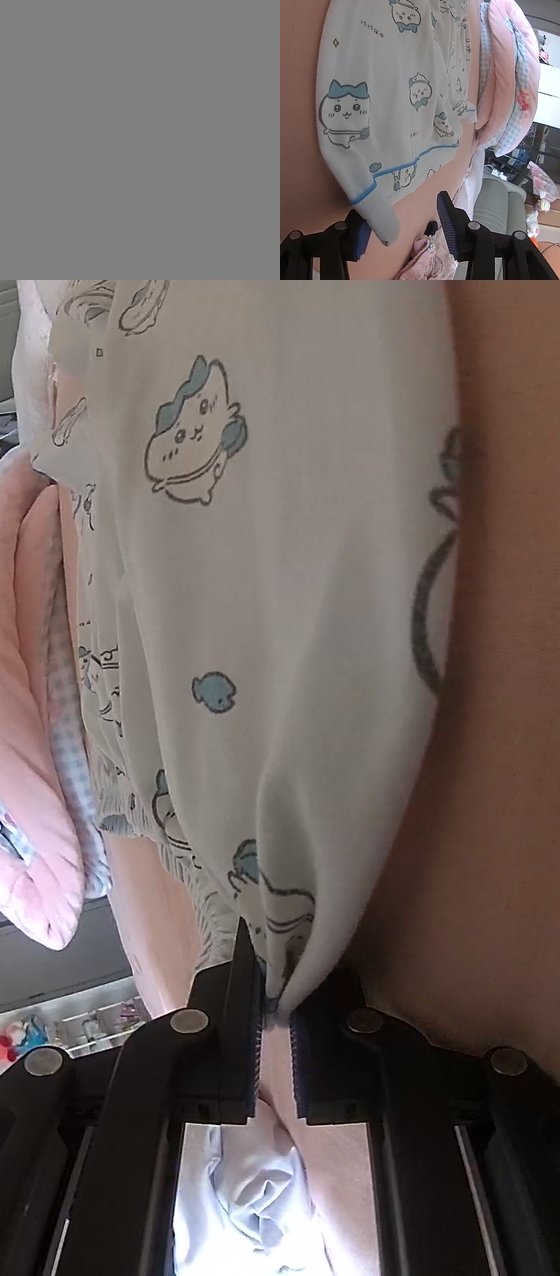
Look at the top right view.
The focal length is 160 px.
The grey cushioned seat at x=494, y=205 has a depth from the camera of 112 cm.
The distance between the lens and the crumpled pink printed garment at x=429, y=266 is 23 cm.
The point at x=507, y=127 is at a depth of 75 cm.
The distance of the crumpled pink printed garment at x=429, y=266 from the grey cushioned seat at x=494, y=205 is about 111 cm.
